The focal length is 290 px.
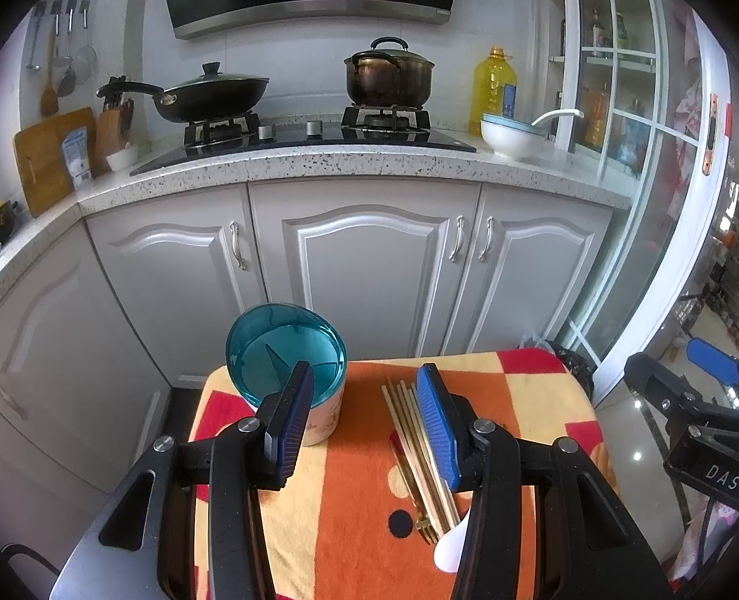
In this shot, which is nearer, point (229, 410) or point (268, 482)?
point (268, 482)

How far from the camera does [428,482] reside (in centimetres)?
28.5

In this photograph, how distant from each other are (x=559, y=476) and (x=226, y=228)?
0.587 meters

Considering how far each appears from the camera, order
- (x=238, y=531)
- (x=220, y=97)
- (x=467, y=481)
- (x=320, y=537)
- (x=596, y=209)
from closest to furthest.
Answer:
(x=238, y=531) < (x=467, y=481) < (x=320, y=537) < (x=220, y=97) < (x=596, y=209)

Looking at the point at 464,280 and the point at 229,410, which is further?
the point at 464,280

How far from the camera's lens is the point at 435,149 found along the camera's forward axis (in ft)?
1.617

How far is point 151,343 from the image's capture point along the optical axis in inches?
26.91

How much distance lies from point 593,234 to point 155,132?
1.487 meters

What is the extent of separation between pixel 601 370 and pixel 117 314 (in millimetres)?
1392

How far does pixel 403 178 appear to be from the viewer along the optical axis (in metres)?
0.487

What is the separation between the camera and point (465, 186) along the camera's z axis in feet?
1.670

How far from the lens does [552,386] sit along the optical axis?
39.0 centimetres

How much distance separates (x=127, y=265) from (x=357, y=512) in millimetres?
691

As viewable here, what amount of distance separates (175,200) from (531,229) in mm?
754

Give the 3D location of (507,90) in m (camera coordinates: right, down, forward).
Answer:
(0.434, -0.656, 0.670)

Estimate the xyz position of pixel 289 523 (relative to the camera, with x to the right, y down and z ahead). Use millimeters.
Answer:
(-85, 242, 242)

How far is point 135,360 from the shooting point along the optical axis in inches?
25.23

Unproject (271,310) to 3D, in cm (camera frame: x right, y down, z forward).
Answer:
(-10.7, 1.2, 30.9)

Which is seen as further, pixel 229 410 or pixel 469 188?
pixel 469 188

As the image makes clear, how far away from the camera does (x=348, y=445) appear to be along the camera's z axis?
0.325 meters

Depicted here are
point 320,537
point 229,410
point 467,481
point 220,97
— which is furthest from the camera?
point 220,97

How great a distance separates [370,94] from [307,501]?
0.776 meters

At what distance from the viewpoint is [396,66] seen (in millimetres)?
495
